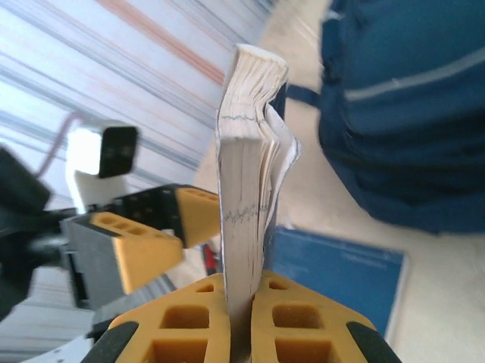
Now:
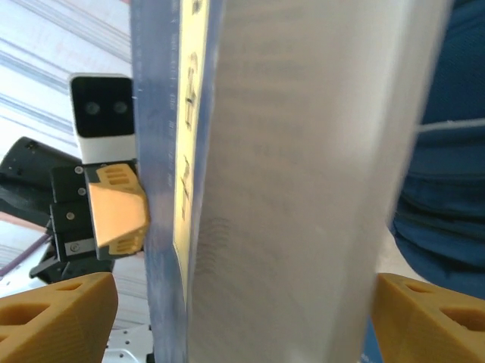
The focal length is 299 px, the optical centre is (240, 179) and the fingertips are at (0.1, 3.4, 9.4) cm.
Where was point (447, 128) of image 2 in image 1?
[395, 87]
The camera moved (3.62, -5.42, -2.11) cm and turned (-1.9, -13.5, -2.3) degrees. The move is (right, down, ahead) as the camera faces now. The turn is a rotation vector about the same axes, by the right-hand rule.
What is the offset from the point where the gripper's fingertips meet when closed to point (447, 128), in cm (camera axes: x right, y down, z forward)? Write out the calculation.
Same point in image 1: (395, 87)
Lens distortion: small
With the camera's turn undone = (395, 87) rotated by (1.9, 13.5, 2.3) degrees = (507, 68)
Shift in x = 507 - 447 = 60 px
Pixels from centre = 507 - 240 = 267 px
Depth = (focal length * move right - pixels from centre * move ahead) / shift = (299 * 3.62 - 267 * (-2.11)) / 60 = (1082.38 - (-563.37)) / 60 = 1645.75 / 60 = 27.4 cm
Right of the camera ≈ 19.2 cm
Down from the camera ≈ -4.8 cm
Offset = (right, down, depth) - fingertips = (19.2, -4.8, 27.4) - (0.1, 3.4, 9.4) = (19.1, -8.2, 18.0) cm
Between the fingers? no
